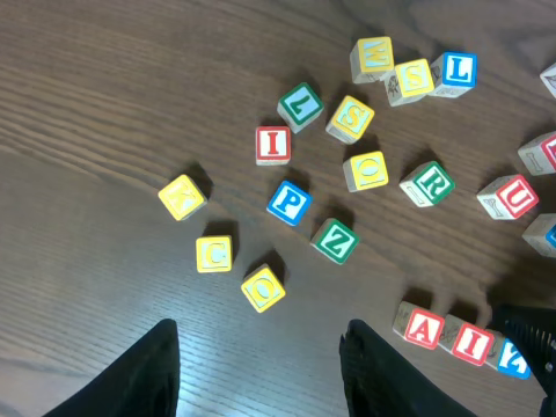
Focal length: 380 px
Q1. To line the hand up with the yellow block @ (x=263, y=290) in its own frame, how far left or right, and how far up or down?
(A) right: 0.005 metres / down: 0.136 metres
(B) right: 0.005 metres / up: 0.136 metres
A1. (A) right: 0.005 metres / down: 0.136 metres

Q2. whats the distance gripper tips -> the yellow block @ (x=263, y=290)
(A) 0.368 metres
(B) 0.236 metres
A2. (B) 0.236 metres

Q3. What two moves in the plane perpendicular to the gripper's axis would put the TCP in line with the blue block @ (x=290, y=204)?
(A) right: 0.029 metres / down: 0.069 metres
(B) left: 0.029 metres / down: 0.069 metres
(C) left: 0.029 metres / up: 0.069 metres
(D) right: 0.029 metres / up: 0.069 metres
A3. (A) right: 0.029 metres / down: 0.069 metres

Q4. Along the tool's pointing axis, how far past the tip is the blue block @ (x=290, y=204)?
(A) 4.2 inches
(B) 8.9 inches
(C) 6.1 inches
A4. (B) 8.9 inches

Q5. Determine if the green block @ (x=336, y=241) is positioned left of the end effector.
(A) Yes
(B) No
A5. (B) No

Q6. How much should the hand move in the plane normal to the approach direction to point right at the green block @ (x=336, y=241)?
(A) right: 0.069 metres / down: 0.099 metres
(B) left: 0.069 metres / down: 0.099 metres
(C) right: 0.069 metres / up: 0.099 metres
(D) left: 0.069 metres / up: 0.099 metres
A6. (A) right: 0.069 metres / down: 0.099 metres

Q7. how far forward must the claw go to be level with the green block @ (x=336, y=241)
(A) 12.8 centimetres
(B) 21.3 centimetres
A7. (B) 21.3 centimetres

